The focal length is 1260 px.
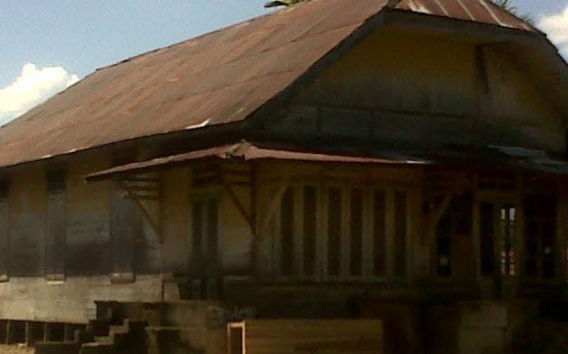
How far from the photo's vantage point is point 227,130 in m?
17.9

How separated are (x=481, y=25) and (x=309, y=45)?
2.77 meters

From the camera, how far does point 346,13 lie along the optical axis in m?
19.8

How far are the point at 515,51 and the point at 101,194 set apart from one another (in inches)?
297

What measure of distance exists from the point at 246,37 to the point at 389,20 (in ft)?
17.1

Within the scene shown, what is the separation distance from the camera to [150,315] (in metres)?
18.2

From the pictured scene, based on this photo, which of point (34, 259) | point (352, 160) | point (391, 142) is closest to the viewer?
point (352, 160)

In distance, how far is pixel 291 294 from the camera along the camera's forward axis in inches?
719

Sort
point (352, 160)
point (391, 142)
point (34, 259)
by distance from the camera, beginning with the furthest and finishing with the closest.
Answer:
point (34, 259)
point (391, 142)
point (352, 160)

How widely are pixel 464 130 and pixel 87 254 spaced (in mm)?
7055

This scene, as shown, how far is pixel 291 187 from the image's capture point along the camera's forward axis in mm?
18202

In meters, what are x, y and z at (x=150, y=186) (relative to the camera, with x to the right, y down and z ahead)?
(-2.12, 0.15, 20.03)

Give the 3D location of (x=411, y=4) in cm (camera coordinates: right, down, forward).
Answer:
(195, -264, 1922)

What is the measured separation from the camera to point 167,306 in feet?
59.4

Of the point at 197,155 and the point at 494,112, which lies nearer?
the point at 197,155

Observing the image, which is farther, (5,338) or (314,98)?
(5,338)

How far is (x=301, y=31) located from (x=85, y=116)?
19.6ft

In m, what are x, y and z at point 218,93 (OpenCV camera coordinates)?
(-1.02, -1.31, 19.51)

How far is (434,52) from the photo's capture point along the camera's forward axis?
67.1 ft

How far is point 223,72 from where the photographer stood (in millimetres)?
20903

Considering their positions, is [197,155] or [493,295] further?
[493,295]

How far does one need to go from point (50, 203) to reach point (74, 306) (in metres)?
2.24

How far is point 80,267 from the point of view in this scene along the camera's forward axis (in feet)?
74.6
